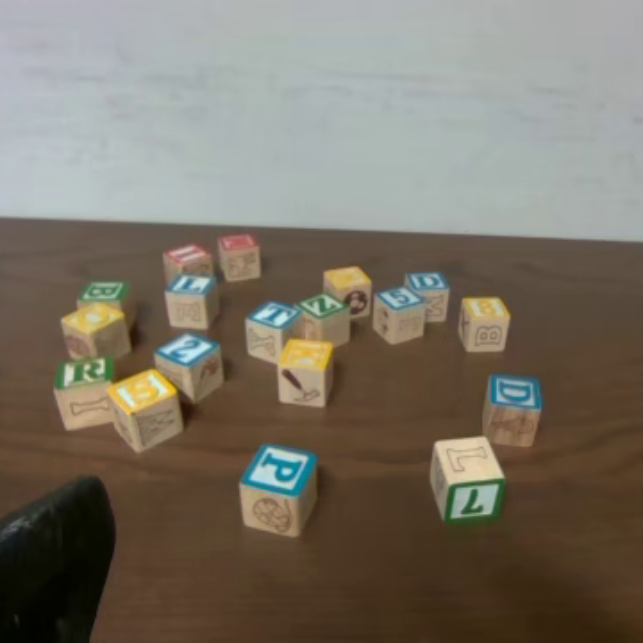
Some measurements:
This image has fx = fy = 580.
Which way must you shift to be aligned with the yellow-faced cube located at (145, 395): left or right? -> Going by the photo, left.
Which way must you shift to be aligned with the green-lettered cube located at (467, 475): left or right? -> Going by the photo, right.
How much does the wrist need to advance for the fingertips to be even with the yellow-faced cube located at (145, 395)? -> The yellow-faced cube located at (145, 395): 202 mm.
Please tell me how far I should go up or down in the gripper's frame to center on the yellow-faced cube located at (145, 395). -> The up/down move of the end effector in its own frame that lines it up with the yellow-faced cube located at (145, 395) is 101 mm down.
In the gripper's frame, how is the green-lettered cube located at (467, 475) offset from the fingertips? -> Go 32 mm right, 119 mm down and 157 mm forward.
